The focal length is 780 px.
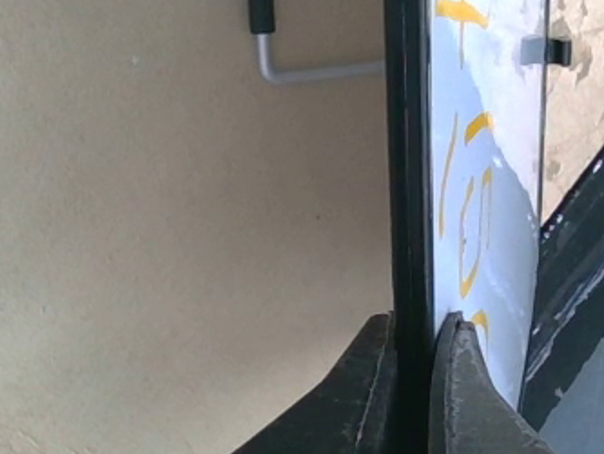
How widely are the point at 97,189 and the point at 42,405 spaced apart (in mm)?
84

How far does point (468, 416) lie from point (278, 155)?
0.253 meters

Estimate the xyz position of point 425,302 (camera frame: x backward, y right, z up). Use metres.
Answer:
(-0.117, 0.019, -0.011)

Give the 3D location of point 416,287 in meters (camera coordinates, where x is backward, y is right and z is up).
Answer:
(-0.117, 0.017, -0.009)

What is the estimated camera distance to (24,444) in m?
0.317

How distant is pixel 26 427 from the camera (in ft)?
1.032

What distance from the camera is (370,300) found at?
1.283 ft

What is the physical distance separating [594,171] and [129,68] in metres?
0.294

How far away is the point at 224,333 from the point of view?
1.148 ft

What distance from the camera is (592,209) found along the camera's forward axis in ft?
1.543

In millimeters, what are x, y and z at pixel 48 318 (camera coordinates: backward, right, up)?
(-306, -89, -33)

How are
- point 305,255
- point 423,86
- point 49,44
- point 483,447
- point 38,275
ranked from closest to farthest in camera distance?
point 483,447
point 423,86
point 49,44
point 38,275
point 305,255

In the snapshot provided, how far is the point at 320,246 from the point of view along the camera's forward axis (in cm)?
36.4

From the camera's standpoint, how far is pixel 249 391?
367 mm

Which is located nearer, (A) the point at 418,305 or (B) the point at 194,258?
(A) the point at 418,305

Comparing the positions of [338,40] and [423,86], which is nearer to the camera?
[423,86]

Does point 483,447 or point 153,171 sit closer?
point 483,447

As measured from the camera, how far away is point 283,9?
32.0 centimetres

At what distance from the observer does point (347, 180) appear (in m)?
0.362

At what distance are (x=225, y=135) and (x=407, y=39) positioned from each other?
0.222m

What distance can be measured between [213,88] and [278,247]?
0.077 m

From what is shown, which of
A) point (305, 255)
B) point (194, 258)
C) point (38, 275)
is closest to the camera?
point (38, 275)

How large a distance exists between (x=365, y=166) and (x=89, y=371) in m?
0.144
